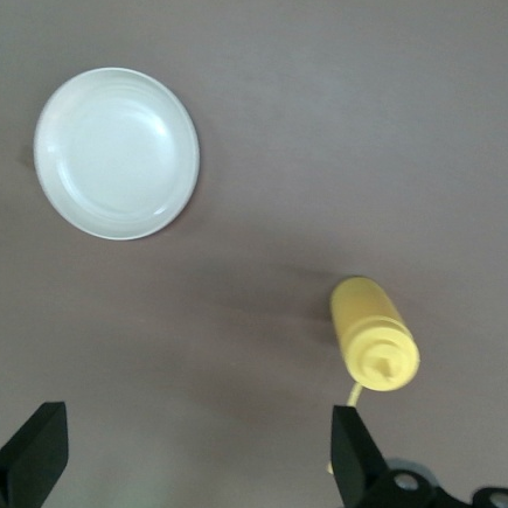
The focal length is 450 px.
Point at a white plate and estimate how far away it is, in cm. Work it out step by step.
Pixel: (117, 145)
Opposite edges: (116, 68), (116, 238)
Apparent size = 238 - 68 = 170 px
True size: about 19.8 cm
Depth = focal length * true size / apparent size = 450 * 19.8 / 170 = 52.4 cm
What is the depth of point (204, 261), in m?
0.567
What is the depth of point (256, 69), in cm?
51.2
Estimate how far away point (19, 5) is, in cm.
53.0
